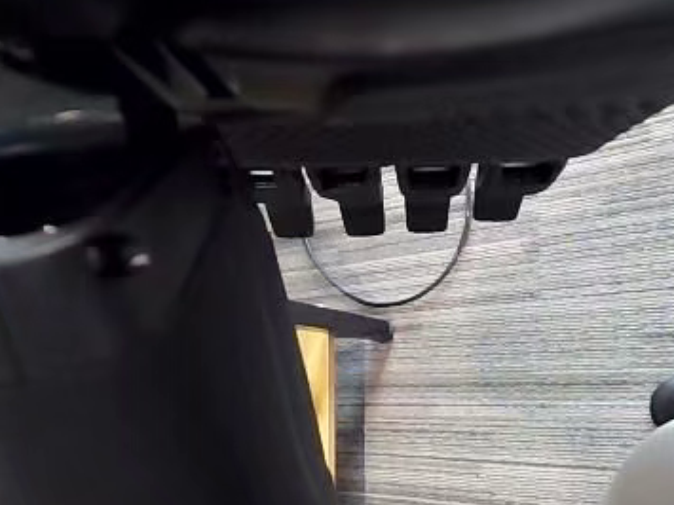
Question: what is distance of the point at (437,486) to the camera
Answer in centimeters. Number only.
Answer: 63.5

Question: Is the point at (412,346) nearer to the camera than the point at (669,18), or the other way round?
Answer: point at (669,18)

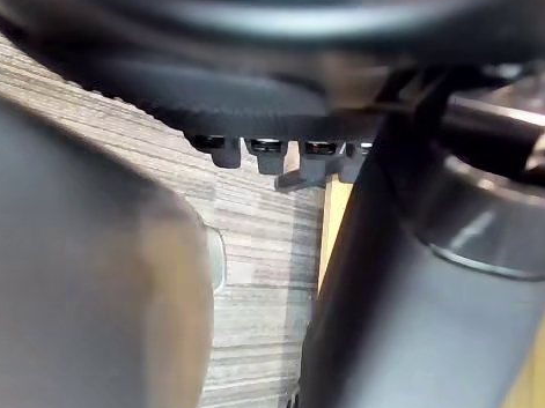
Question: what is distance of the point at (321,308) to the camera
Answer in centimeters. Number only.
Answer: 5.3

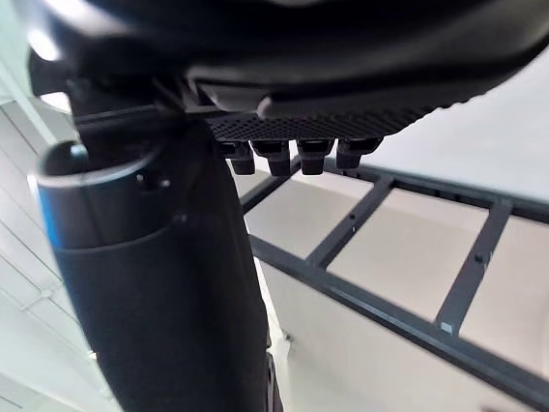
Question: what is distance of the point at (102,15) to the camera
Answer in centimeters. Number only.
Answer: 4.2

